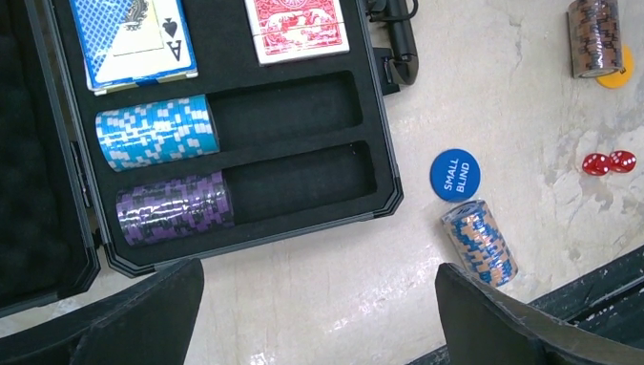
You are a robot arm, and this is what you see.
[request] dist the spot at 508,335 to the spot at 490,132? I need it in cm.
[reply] That's roughly 33.2 centimeters.
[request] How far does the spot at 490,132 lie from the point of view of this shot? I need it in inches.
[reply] It's about 15.1 inches away.
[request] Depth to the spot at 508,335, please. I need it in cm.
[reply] About 8.3 centimeters from the camera.
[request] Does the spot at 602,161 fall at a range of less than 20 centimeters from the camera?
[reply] no
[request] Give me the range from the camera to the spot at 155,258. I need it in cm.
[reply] 27.7 centimeters or so.
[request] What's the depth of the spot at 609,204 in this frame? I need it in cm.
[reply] Depth: 40.4 centimeters.
